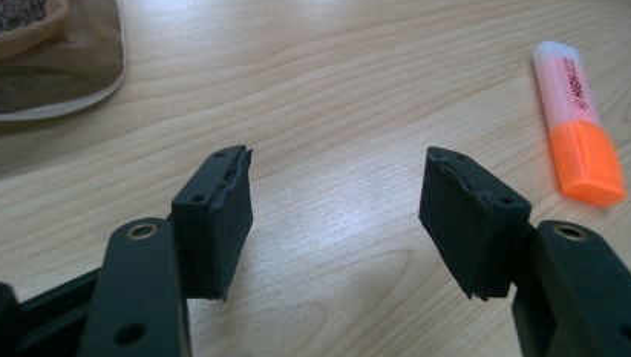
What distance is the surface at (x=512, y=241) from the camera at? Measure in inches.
2.9 inches.

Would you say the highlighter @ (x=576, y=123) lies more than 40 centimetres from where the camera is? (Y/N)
N.

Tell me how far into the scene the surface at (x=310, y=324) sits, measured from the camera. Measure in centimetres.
10.8 centimetres.

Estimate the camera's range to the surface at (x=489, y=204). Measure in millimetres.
73 millimetres.

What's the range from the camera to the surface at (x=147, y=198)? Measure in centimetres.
12.4 centimetres.

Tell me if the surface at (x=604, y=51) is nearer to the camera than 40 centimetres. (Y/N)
Y.

